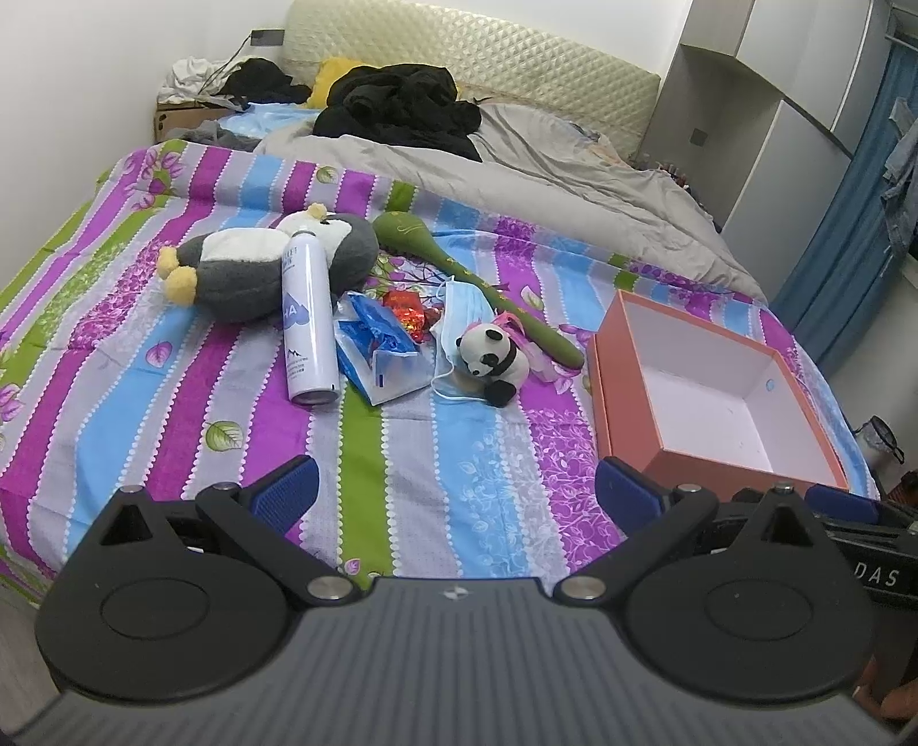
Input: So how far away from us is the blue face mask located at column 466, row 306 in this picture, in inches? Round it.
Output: 24 inches
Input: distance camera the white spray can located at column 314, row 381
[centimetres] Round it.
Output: 44 centimetres
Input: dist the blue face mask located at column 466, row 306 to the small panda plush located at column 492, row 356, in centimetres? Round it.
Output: 14 centimetres
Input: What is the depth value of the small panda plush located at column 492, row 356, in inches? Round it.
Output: 19 inches
